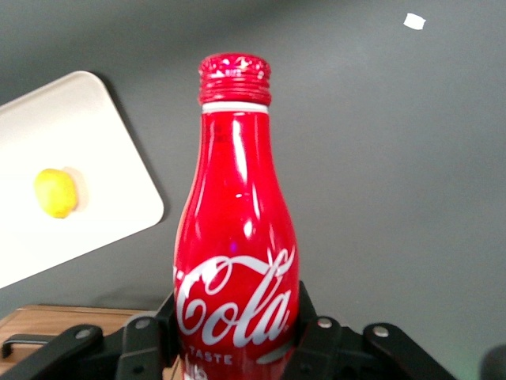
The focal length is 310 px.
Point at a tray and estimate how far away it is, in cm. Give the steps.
Location: (95, 157)
Edges: (20, 96), (85, 253)
Size in pixels = sqrt((85 - 20)^2 + (253 - 96)^2) = 170 px
Real size: about 27.7 cm
Depth = focal length * real size / size in pixels = 310 * 27.7 / 170 = 50.5 cm
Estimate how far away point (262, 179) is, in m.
0.111
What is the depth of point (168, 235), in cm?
53.1
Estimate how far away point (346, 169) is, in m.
0.506
